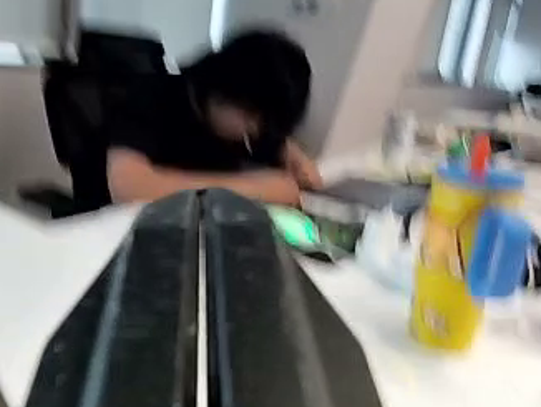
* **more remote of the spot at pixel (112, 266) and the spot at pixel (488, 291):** the spot at pixel (488, 291)
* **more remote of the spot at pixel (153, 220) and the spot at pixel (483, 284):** the spot at pixel (483, 284)
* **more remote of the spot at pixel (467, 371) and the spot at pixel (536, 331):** the spot at pixel (536, 331)
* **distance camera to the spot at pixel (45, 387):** 56 mm
